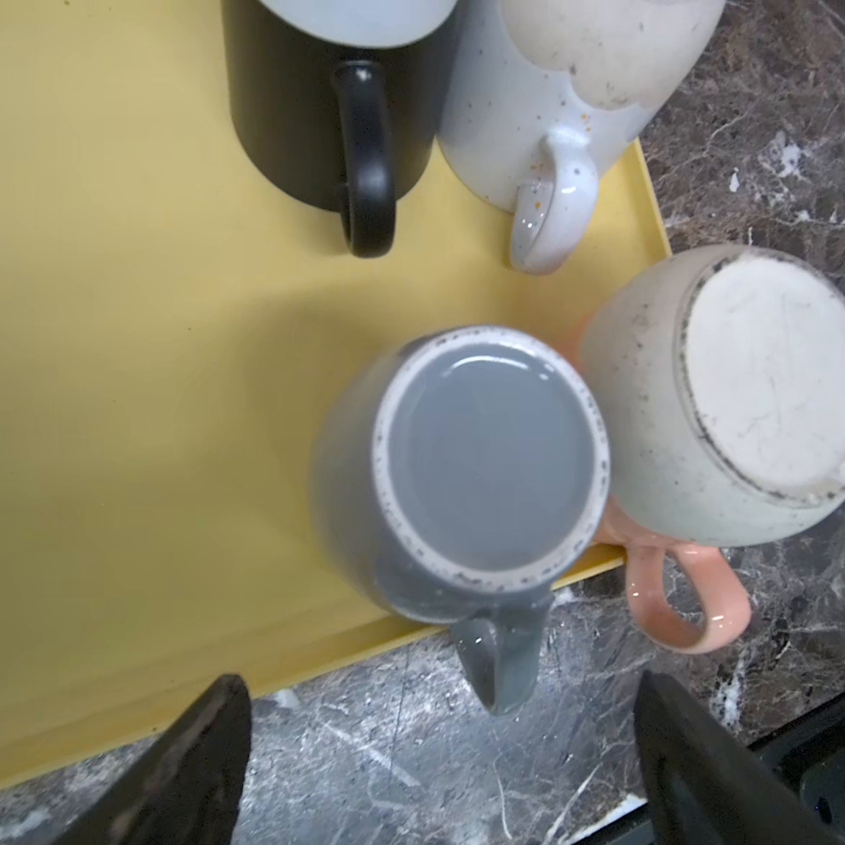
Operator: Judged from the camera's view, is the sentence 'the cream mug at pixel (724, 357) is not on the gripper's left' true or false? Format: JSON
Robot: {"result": "true"}
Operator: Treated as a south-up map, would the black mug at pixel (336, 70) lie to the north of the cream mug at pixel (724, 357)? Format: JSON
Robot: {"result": "no"}
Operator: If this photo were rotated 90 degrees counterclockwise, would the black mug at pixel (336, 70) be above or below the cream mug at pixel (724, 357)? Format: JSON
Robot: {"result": "below"}
